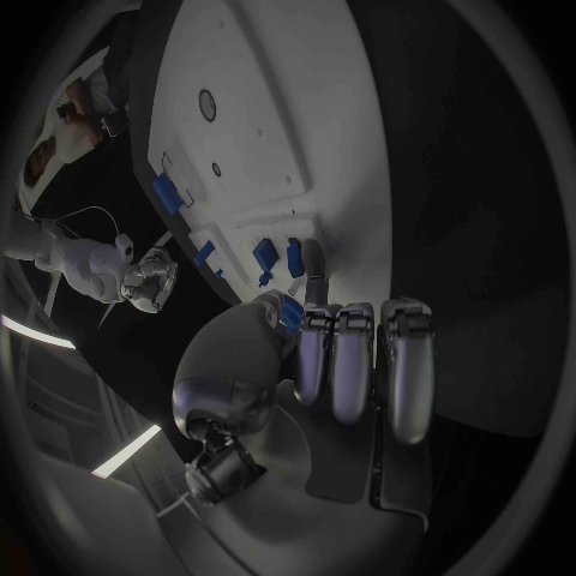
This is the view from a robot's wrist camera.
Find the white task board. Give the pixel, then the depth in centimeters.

(288, 109), 7.2 centimetres

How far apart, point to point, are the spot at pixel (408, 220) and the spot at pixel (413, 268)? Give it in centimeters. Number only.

3.2

